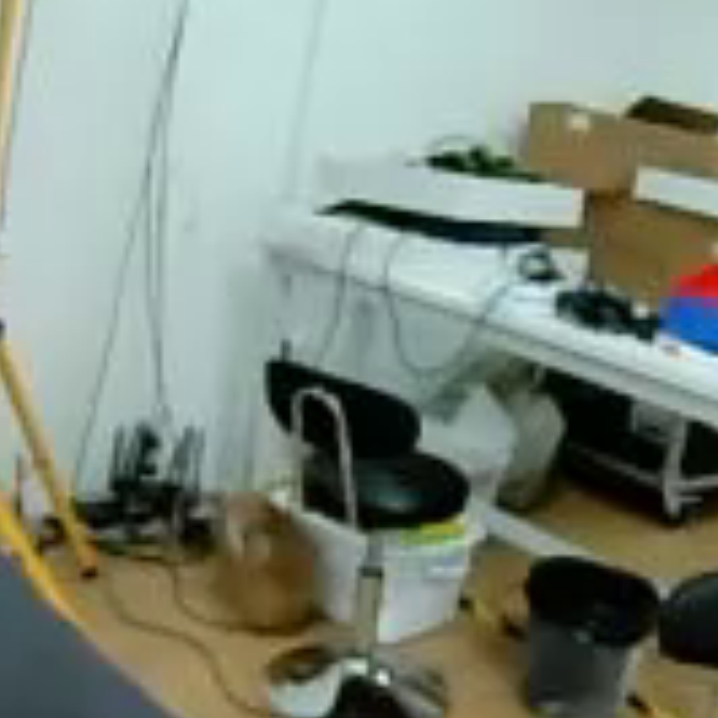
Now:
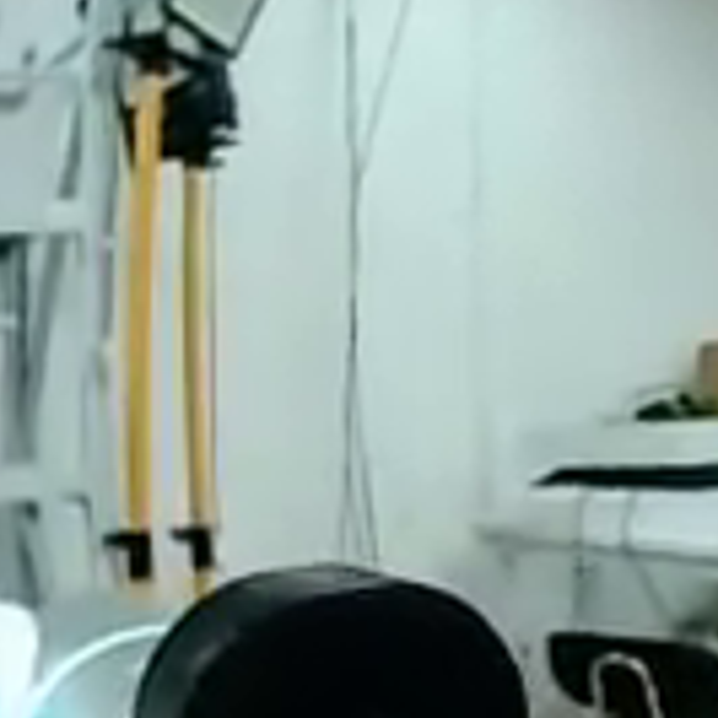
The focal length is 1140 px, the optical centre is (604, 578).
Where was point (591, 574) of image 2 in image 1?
[355, 305]
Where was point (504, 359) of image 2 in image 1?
[326, 85]
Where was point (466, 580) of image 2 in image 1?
[248, 292]
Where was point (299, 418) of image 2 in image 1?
[109, 118]
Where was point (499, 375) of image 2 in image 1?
[317, 100]
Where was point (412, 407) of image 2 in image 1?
[223, 120]
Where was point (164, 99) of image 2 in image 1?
out of view
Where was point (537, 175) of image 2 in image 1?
out of view
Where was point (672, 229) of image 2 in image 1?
out of view
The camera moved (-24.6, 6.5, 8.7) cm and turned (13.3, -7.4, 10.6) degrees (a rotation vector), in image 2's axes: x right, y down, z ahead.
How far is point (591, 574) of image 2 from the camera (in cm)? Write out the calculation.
In image 1: (355, 305)
Lens distortion: too large to triangulate
Estimated depth ≈ 243.9 cm
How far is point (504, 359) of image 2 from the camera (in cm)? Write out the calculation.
In image 1: (326, 85)
Lens distortion: too large to triangulate
Estimated depth ≈ 272.9 cm
